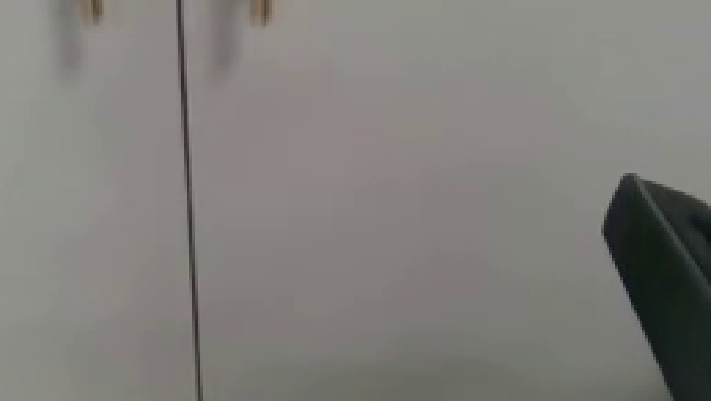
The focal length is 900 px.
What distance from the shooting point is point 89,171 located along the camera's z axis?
1.519ft

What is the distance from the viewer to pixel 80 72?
0.425 meters

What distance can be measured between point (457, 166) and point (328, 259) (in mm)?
93

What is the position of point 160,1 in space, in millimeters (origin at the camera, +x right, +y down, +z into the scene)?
(-90, -91, 406)

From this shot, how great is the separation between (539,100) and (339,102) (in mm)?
101

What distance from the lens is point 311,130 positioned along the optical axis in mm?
464

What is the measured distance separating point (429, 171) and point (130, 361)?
232 mm

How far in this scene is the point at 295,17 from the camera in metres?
0.422

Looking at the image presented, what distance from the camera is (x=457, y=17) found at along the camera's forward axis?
17.11 inches

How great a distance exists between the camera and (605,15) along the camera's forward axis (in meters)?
0.444

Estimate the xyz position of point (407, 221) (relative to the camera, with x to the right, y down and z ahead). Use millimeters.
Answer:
(27, 12, 514)

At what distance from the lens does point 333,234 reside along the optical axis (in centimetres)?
51.3

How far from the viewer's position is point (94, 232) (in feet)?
1.614

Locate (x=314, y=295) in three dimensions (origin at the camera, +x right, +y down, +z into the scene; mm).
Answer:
(-27, 58, 546)

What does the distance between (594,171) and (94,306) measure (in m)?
0.298

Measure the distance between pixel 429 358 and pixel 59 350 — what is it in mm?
243

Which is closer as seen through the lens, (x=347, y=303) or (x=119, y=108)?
(x=119, y=108)

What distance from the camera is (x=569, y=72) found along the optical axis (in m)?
0.463

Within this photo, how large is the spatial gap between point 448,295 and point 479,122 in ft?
0.423
